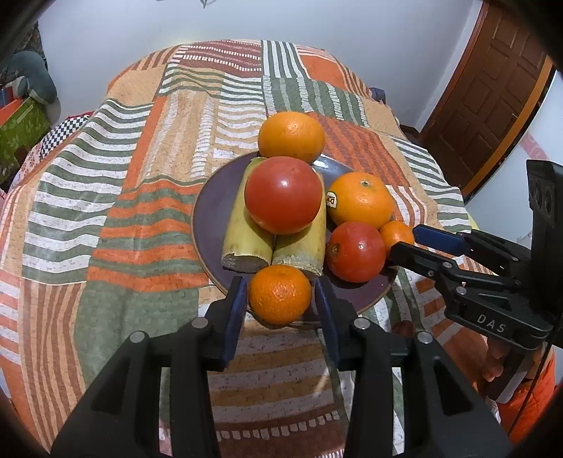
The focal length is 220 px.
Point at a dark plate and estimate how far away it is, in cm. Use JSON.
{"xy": [215, 199], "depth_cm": 18.6}
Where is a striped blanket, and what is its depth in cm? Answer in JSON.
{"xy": [98, 261], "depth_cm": 13.4}
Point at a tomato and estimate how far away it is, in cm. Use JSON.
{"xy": [284, 190], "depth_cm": 11.8}
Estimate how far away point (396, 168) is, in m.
0.281
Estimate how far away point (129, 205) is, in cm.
17.7
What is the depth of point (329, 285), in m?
0.107
